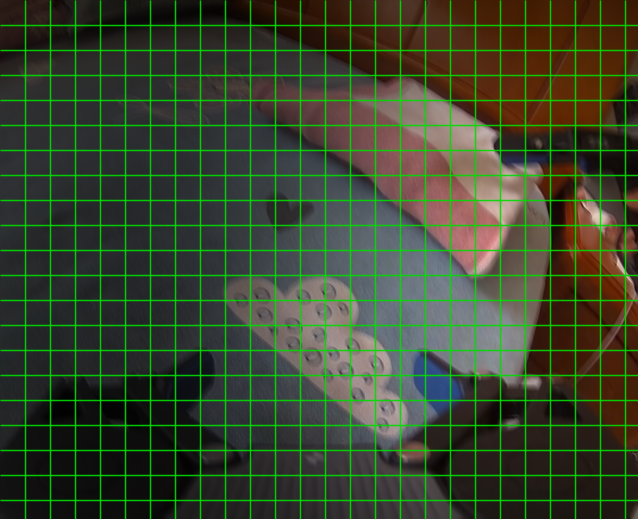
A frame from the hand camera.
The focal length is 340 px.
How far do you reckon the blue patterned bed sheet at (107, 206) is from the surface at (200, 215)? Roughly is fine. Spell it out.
seven centimetres

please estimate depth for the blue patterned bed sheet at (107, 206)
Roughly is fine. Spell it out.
twenty-one centimetres

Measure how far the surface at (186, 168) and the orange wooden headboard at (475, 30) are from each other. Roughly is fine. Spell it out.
fifty-four centimetres

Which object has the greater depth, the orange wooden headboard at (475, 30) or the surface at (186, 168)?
the orange wooden headboard at (475, 30)

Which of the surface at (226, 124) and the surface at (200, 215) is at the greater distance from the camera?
the surface at (226, 124)

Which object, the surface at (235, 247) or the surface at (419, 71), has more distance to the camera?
the surface at (419, 71)

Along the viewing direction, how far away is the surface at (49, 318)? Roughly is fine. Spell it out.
fourteen centimetres

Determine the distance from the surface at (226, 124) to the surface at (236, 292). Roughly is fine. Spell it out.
twenty-one centimetres

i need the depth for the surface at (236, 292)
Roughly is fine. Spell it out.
nineteen centimetres

